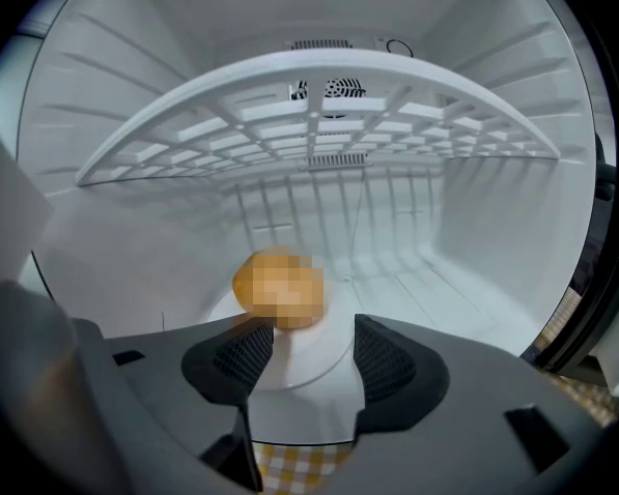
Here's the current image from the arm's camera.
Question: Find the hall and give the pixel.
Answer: I can't see the hall here.

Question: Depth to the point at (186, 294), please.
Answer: The point at (186, 294) sits about 13.1 centimeters away.

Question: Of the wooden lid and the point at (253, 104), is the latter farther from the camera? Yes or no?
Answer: I'd need a view that shows the wooden lid, and this one doesn't.

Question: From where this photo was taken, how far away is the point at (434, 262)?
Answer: It's about 21.9 centimeters away.

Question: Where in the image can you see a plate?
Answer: (326, 357)

